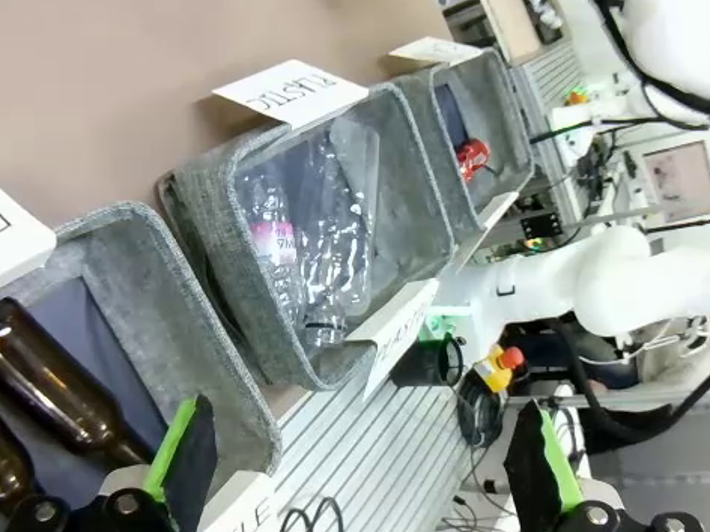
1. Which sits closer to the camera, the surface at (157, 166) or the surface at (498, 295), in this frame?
surface at (157, 166)
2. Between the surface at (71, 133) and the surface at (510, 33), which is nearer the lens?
surface at (71, 133)
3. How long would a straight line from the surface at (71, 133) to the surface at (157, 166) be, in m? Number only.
0.086
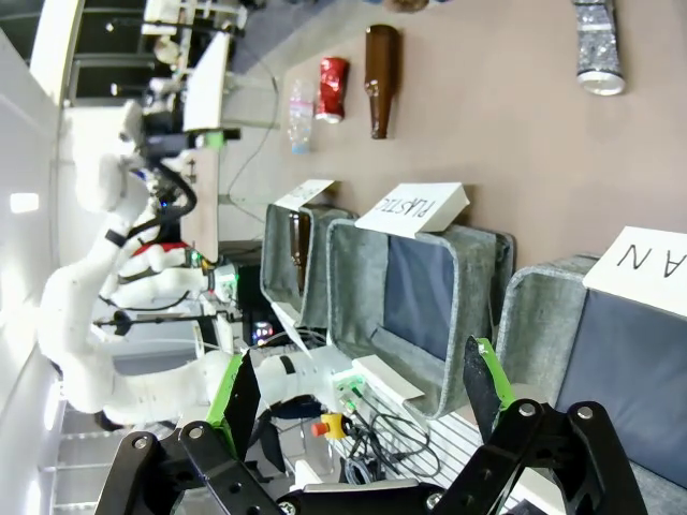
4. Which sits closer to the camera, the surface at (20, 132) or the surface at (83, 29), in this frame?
surface at (20, 132)
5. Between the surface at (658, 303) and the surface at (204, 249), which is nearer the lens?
surface at (658, 303)
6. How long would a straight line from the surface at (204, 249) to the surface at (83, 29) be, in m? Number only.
4.849
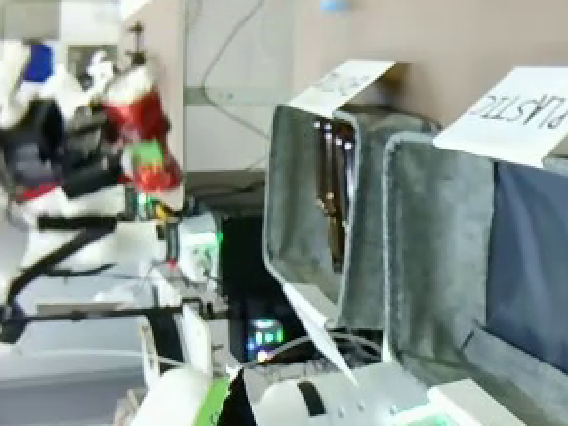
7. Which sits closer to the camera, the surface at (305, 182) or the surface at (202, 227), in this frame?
surface at (305, 182)
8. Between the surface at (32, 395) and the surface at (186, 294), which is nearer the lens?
surface at (186, 294)
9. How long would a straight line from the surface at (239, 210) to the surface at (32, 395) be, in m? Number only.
3.496
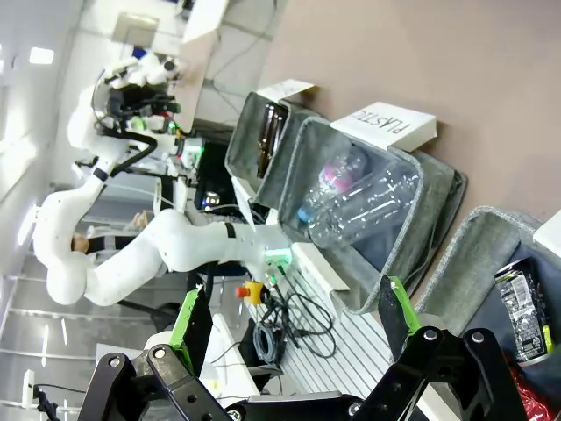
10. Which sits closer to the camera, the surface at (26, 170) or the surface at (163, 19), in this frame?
surface at (26, 170)
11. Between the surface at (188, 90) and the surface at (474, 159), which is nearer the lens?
surface at (474, 159)
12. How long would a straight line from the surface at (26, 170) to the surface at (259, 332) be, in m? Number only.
3.887
